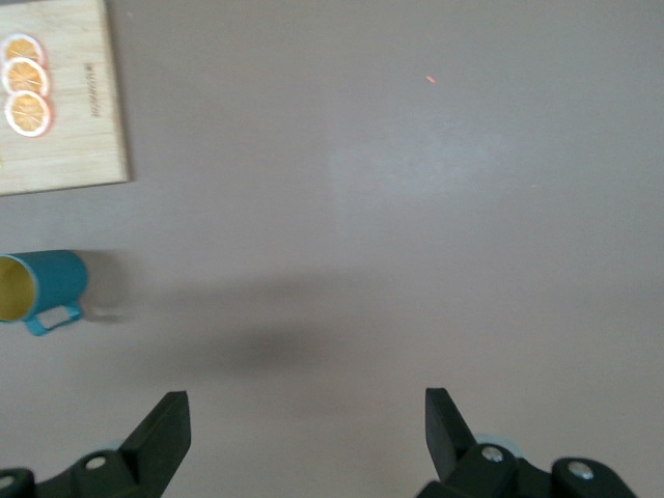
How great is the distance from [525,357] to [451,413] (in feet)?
1.584

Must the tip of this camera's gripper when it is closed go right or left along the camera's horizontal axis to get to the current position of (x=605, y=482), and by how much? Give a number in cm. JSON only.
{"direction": "right", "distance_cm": 7.3}

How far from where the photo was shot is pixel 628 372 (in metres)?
0.541

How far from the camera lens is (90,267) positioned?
0.557m

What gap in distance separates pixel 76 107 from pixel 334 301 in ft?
1.397

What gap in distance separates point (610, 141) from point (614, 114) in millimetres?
34

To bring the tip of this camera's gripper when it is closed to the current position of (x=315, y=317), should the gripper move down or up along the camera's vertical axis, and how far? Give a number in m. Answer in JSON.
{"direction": "down", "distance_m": 0.033}

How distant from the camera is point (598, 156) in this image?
519mm

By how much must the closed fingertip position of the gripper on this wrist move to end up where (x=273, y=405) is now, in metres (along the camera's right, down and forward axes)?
(-0.075, 0.158, 0.400)

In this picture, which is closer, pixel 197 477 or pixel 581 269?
pixel 581 269

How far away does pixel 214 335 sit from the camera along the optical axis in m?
0.559

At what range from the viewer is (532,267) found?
53.4cm

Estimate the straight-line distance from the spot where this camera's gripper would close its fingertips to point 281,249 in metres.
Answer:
0.391

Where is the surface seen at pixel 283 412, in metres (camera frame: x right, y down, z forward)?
(-0.072, 0.228, 0.565)

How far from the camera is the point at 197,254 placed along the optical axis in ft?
1.804

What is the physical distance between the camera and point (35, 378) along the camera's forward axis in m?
0.575

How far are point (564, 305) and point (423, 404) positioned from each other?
0.233m

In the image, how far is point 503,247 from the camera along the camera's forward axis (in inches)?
21.02

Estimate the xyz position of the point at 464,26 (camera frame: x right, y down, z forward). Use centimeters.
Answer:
(16.7, -28.8, 51.2)

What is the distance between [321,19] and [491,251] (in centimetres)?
37.8

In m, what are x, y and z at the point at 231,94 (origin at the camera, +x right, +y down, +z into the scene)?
(-0.136, -0.207, 0.530)

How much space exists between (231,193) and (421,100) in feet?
0.917

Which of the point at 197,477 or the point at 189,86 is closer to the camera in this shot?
the point at 189,86

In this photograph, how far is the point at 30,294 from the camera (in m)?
0.536

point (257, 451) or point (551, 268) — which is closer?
point (551, 268)
